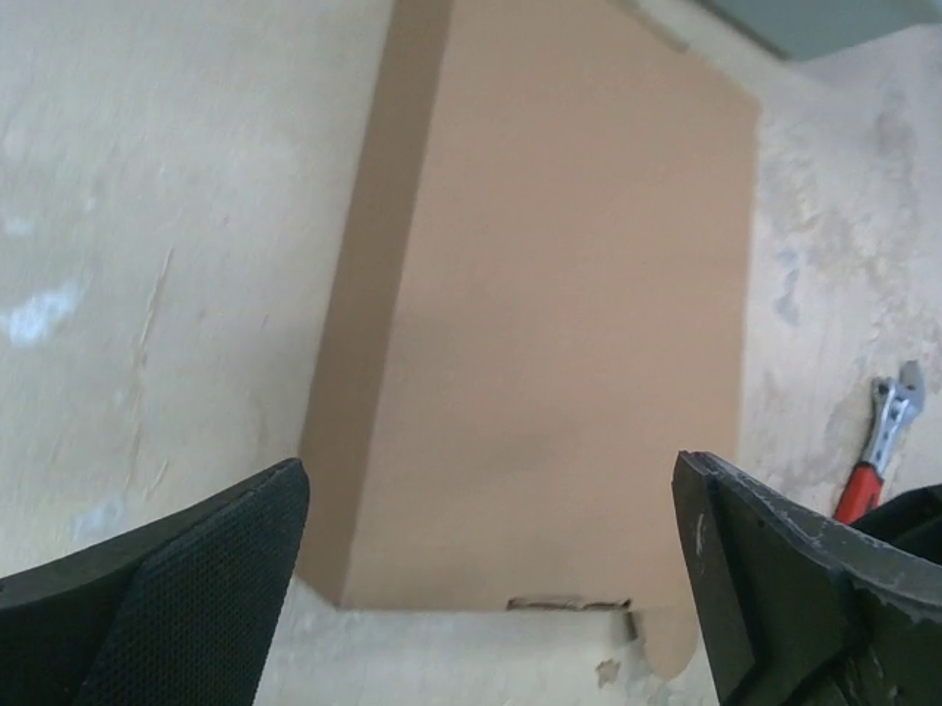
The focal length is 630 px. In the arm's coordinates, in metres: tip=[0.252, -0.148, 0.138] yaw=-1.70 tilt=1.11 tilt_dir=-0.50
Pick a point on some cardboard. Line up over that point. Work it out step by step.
Cardboard: pixel (530, 364)
Going straight down, the gripper lands at: (388, 458)
Offset right in the picture ≈ 0.054 m
Offset up in the picture ≈ 0.034 m
Picture right, in the arm's axes = (cos(yaw), sin(yaw)) = (cos(-1.70), sin(-1.70)) = (-0.129, -0.992)
Picture up, in the arm's axes = (-sin(yaw), cos(yaw)) = (0.992, -0.129)
Move = offset right * picture right + offset up * picture up = 0.054 * (-0.129, -0.992) + 0.034 * (0.992, -0.129) = (0.027, -0.058) m
Goal = tip + move = (0.252, -0.148) + (0.027, -0.058) = (0.279, -0.206) m
Length of the move = sqrt(0.027^2 + (-0.058)^2) = 0.064 m
Already lined up (within 0.02 m)? 0.064 >= 0.02, so no
